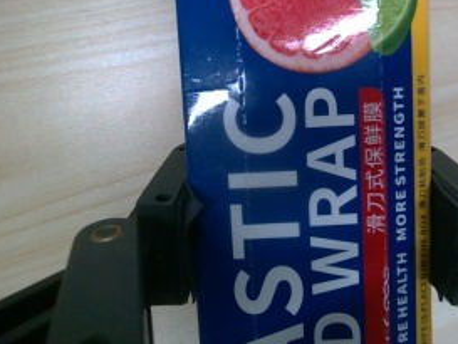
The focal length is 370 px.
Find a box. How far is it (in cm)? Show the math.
Pixel: (304, 61)
Edges: (186, 143), (428, 141)
Apparent span = √((428 - 186)² + (143 - 141)²) = 242 px
True span ≈ 5.1 cm
Depth = focal length × true span / apparent span = 370 × 5.1 / 242 = 7.8 cm
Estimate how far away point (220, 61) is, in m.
0.07
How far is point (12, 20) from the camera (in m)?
0.11
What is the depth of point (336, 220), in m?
0.08
